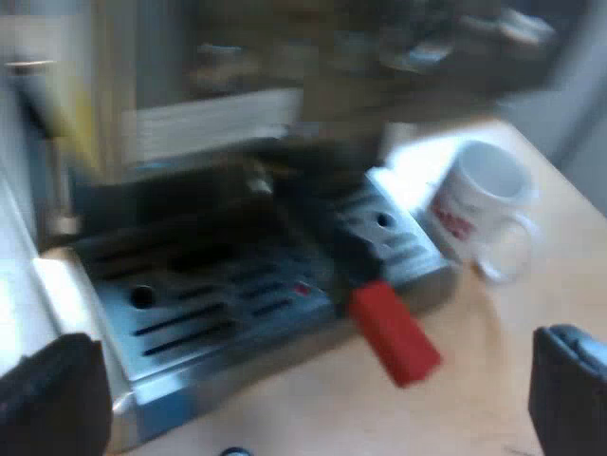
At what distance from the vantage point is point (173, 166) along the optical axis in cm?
23.6

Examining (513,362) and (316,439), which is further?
(513,362)

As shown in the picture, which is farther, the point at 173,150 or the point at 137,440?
the point at 137,440

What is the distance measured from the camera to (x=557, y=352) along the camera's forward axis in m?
0.112

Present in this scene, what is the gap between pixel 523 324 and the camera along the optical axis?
547 mm

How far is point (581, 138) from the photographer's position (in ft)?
4.383

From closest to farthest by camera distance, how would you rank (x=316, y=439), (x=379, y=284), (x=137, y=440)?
(x=379, y=284)
(x=137, y=440)
(x=316, y=439)

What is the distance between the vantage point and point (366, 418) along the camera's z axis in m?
0.440

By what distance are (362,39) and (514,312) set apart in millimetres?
388

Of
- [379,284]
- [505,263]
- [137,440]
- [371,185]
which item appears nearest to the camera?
[379,284]

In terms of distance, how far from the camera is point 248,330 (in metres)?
0.393

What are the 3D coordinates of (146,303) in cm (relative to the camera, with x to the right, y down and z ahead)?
(-11.0, 4.1, 38.6)

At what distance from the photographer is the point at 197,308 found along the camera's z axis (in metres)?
0.392

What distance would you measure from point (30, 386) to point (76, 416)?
0.010m

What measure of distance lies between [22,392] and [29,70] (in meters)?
0.227

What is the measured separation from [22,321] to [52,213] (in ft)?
0.228

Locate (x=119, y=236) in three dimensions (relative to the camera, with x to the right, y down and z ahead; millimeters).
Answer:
(-136, -4, 408)

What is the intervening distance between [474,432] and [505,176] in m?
0.250

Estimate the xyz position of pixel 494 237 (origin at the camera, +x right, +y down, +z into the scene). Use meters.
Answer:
(0.181, -0.005, 0.570)

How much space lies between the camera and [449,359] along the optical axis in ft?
1.629

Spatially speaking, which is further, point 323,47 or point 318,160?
point 318,160

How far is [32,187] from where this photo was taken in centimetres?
34.7

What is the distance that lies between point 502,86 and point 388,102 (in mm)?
91
